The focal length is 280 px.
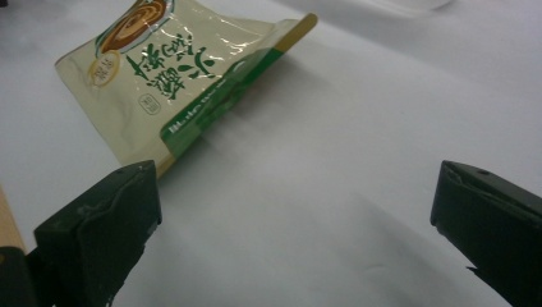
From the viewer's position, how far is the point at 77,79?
0.667 feet

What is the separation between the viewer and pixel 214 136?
0.161m

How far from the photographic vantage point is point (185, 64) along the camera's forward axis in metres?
0.182

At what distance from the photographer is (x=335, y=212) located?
129 mm

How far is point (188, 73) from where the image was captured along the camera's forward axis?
178 mm

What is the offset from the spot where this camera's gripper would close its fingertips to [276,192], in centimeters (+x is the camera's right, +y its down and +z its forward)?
(-0.6, 1.3, 2.6)

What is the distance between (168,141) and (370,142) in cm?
11.0

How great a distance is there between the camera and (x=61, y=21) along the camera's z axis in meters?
0.253

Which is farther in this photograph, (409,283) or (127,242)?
(409,283)

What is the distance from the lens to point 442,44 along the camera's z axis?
6.62 inches

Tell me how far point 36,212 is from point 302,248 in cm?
14.8

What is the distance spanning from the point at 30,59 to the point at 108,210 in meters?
0.249

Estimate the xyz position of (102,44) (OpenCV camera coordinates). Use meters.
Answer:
(-0.124, -0.081, 0.204)

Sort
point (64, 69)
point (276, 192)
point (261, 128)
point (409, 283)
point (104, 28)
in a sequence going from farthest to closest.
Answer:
point (104, 28), point (64, 69), point (261, 128), point (276, 192), point (409, 283)

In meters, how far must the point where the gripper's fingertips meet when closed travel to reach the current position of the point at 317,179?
0.030

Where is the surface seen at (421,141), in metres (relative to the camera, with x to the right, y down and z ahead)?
(0.076, -0.006, 0.140)

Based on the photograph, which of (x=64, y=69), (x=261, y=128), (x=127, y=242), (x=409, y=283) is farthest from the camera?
(x=64, y=69)

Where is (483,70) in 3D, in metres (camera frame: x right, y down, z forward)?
(0.119, -0.046, 0.154)

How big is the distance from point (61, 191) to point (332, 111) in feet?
0.530

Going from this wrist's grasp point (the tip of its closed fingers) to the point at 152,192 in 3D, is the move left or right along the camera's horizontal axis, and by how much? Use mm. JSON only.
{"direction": "left", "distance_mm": 44}

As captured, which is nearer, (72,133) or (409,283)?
(409,283)

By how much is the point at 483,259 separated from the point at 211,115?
0.131 m

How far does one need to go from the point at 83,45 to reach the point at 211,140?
0.501 ft

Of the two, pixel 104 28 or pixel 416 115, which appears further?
pixel 104 28

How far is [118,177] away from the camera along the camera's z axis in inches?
3.02

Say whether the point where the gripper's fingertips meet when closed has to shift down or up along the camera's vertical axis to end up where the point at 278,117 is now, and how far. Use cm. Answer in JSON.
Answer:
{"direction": "up", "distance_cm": 2.7}

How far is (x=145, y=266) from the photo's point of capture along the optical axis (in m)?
0.130
